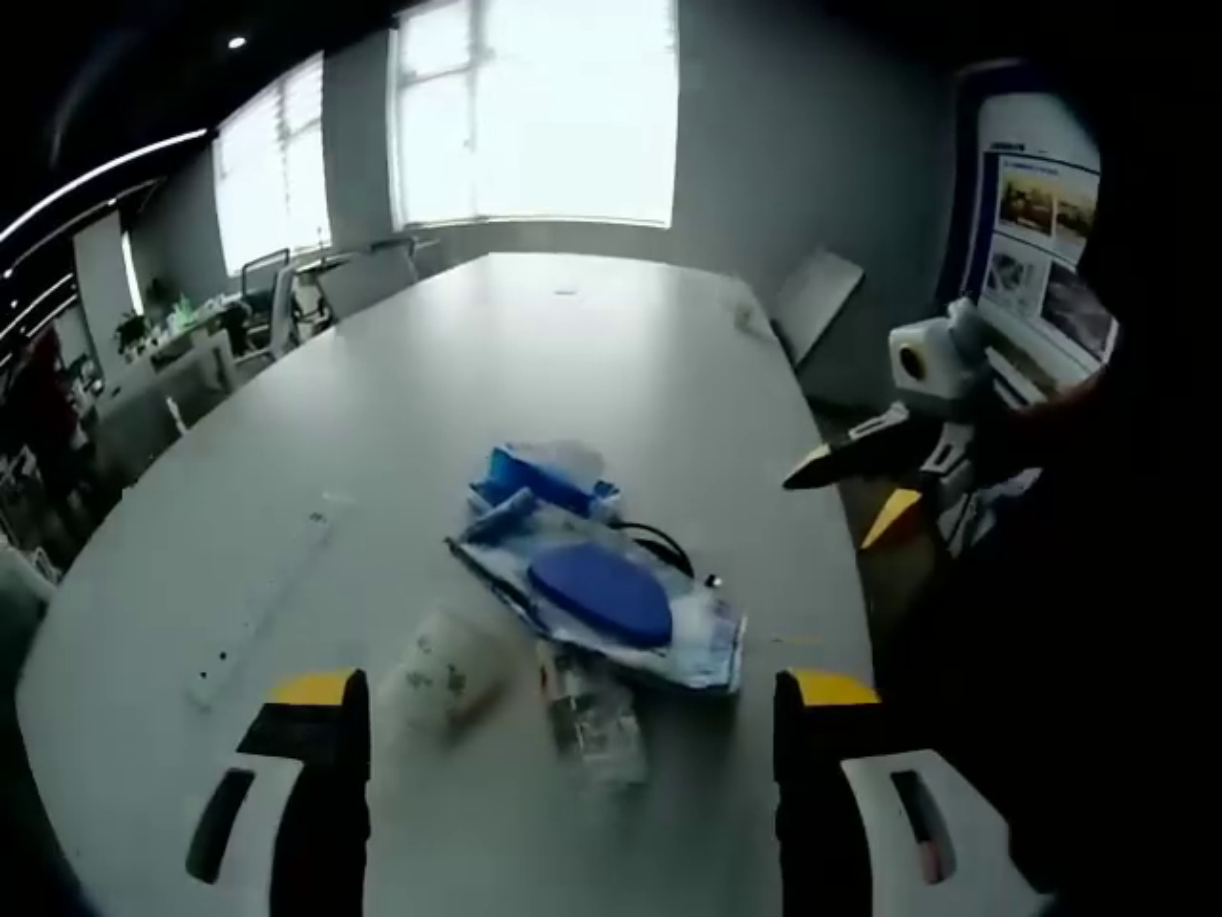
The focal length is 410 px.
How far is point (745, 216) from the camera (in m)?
1.464
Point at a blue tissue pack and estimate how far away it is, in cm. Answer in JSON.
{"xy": [541, 478], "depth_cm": 41.7}
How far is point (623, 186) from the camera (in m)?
1.602
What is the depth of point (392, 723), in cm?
25.5
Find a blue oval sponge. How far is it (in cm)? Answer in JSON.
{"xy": [598, 597], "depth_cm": 27.4}
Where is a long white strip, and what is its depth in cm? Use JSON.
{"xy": [258, 604], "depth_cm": 32.0}
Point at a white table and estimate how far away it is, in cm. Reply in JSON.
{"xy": [631, 363], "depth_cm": 67.6}
